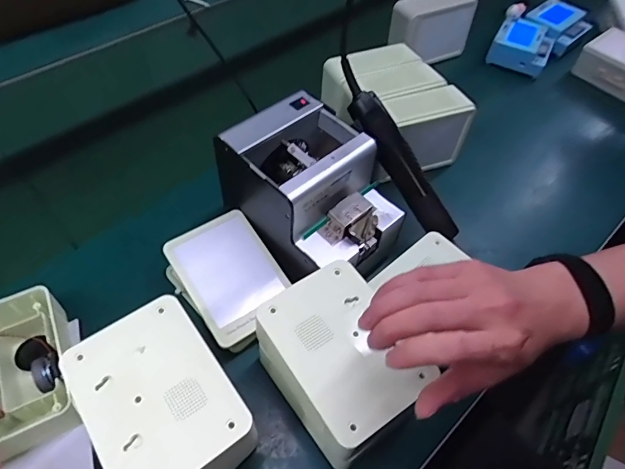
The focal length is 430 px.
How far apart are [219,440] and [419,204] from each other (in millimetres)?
334

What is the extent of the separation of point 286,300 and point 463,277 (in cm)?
15.7

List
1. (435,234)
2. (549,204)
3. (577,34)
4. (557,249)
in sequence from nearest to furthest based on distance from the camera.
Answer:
1. (435,234)
2. (577,34)
3. (549,204)
4. (557,249)

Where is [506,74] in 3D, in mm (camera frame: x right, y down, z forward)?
(343, -284, 775)

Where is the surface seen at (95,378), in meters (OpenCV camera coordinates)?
(-0.169, 0.112, 0.333)

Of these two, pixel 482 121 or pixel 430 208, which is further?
pixel 482 121

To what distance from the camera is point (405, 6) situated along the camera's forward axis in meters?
0.742

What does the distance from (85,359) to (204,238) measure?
183 mm

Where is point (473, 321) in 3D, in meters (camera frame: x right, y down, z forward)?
(0.101, 0.054, 0.273)

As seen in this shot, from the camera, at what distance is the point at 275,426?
42.5 centimetres

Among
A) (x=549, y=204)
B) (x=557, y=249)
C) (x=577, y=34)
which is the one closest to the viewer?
(x=577, y=34)

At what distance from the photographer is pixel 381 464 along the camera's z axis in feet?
1.335

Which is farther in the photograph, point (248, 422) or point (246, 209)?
point (246, 209)

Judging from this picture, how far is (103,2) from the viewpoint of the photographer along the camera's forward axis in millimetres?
890

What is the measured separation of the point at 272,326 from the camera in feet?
1.205

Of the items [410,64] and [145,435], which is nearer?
[145,435]

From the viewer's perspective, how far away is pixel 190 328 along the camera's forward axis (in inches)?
14.13

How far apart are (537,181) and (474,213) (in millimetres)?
168

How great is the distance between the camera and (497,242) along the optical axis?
1089mm

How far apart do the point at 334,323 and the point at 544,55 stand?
2.099ft

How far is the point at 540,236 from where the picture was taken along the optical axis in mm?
1041

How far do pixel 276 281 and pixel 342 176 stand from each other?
0.448ft

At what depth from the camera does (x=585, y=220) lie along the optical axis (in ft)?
3.152
